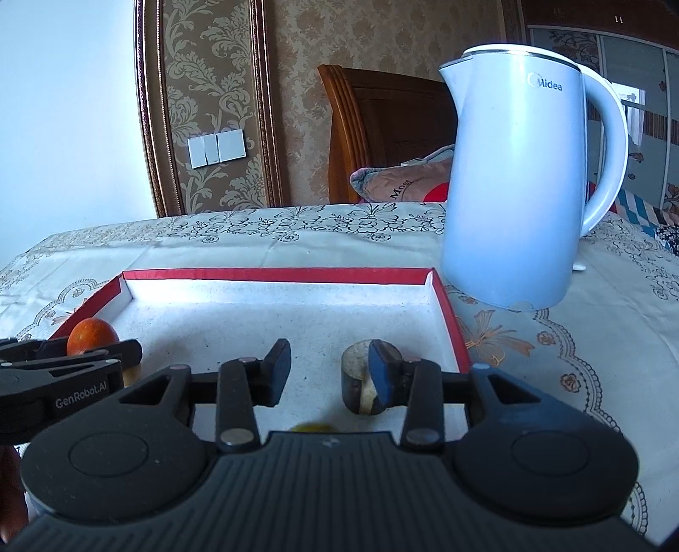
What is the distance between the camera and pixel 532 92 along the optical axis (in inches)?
7.16

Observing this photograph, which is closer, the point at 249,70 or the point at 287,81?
the point at 249,70

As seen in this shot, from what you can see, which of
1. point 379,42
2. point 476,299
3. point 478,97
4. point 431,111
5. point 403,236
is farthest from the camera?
point 431,111

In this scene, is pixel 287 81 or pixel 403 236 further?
pixel 287 81

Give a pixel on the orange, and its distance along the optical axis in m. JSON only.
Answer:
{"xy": [91, 335], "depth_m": 0.163}

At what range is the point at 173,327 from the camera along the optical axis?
25.6cm

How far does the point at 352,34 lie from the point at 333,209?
99.9 cm

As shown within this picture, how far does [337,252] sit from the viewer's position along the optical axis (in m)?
0.372

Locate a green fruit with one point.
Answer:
(312,427)

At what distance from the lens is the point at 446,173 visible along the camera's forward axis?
1.043m

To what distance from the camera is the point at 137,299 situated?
0.296 metres

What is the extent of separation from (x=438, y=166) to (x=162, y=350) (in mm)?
1135

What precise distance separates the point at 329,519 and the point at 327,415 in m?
0.147

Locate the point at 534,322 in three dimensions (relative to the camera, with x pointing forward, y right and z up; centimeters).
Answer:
(23.1, 17.8, -4.7)

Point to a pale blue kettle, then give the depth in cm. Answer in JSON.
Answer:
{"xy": [514, 182], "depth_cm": 22.1}

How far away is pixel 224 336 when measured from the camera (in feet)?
0.799

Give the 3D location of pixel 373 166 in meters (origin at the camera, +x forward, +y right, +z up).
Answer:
(1.127, 0.165, 0.376)

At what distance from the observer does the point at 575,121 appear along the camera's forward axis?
0.183 m

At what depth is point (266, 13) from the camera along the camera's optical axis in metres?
0.778

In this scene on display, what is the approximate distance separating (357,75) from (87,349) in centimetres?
122.5
